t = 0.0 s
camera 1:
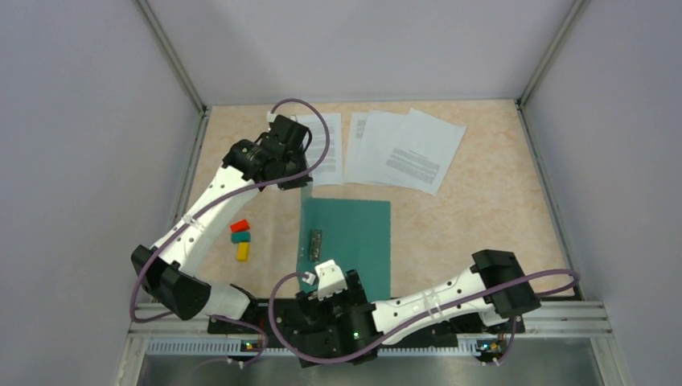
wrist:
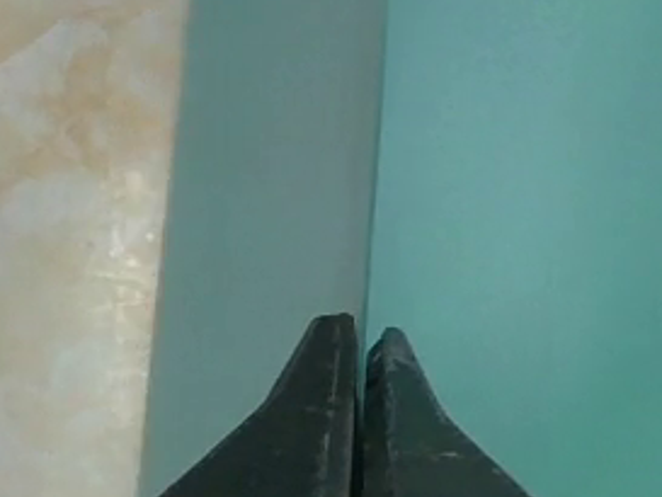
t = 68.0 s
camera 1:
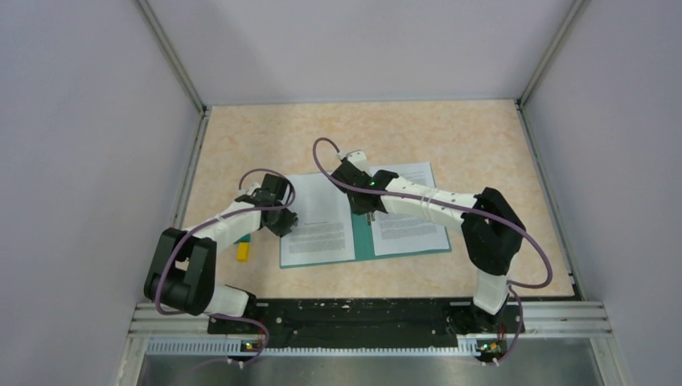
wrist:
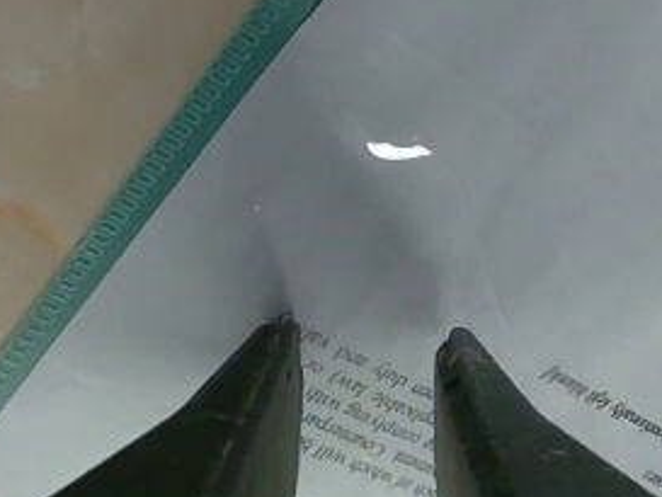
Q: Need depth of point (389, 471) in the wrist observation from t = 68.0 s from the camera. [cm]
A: 17.4cm.
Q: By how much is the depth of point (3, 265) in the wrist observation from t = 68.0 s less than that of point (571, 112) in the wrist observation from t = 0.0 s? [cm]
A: 23.9cm.
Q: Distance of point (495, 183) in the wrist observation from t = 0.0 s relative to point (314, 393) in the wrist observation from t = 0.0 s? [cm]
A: 27.2cm.
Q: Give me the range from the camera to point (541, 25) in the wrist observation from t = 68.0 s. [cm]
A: 13.3cm.
